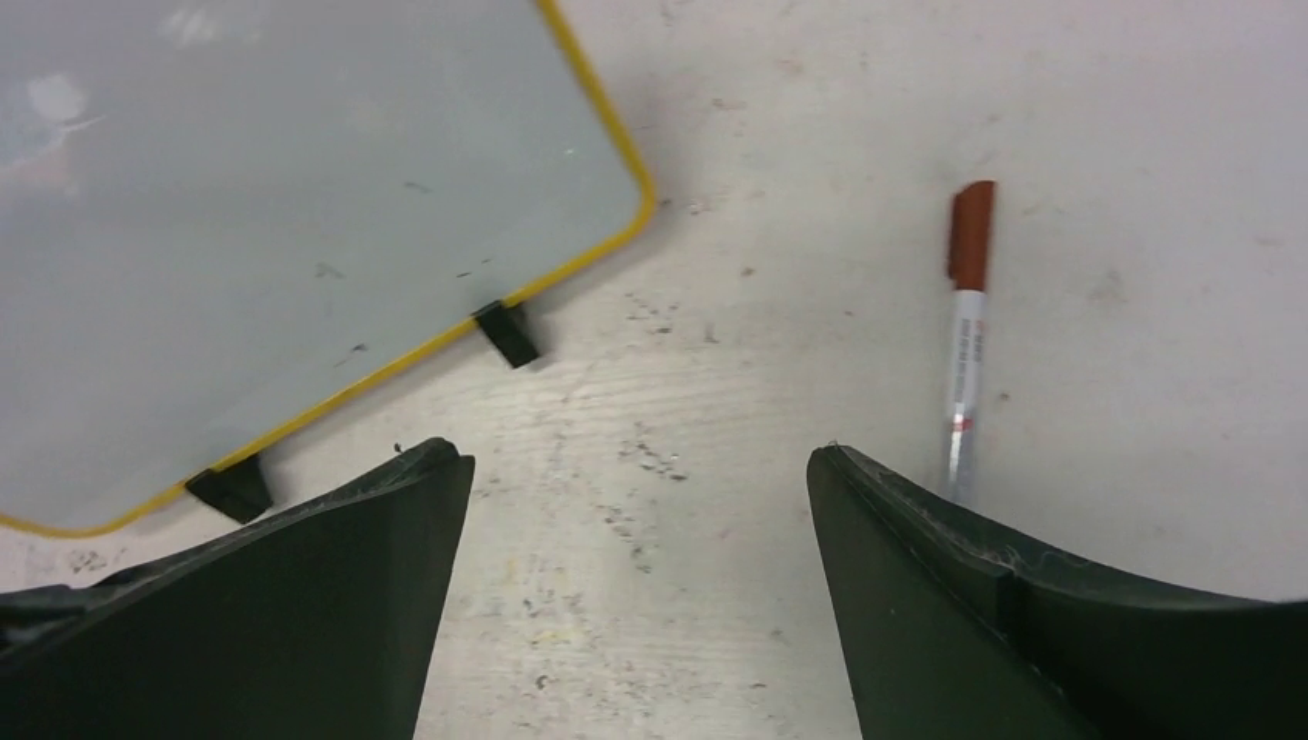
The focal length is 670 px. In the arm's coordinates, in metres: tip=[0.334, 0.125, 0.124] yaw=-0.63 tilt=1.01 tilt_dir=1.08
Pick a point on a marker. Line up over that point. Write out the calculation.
Marker: at (974, 201)
Spot straight below the gripper: (704, 450)
Gap right in the image ≈ 0.102 m
Gap up in the image ≈ 0.092 m
Image right, in the arm's axes = (cos(yaw), sin(yaw)) = (cos(-0.63), sin(-0.63)) = (0.808, -0.589)
Image up, in the arm's axes = (-sin(yaw), cos(yaw)) = (0.589, 0.808)
Move = gap right × image right + gap up × image up = 0.102 × (0.808, -0.589) + 0.092 × (0.589, 0.808) = (0.137, 0.014) m
New position = tip + move = (0.334, 0.125) + (0.137, 0.014) = (0.471, 0.139) m
Distance to move = √(0.137² + 0.014²) = 0.138 m
Lined up to begin with (within 0.02 m)? 0.138 ≥ 0.02, so no
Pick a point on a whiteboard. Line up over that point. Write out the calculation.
Whiteboard: at (306, 173)
Spot straight below the gripper: (704, 450)
Gap right in the image ≈ -0.109 m
Gap up in the image ≈ 0.084 m
Image right, in the arm's axes = (cos(yaw), sin(yaw)) = (cos(-0.63), sin(-0.63)) = (0.808, -0.589)
Image up, in the arm's axes = (-sin(yaw), cos(yaw)) = (0.589, 0.808)
Move = gap right × image right + gap up × image up = -0.109 × (0.808, -0.589) + 0.084 × (0.589, 0.808) = (-0.039, 0.132) m
New position = tip + move = (0.334, 0.125) + (-0.039, 0.132) = (0.295, 0.257) m
Distance to move = √((-0.039)² + 0.132²) = 0.138 m
Lined up to begin with (within 0.02 m)? 0.138 ≥ 0.02, so no
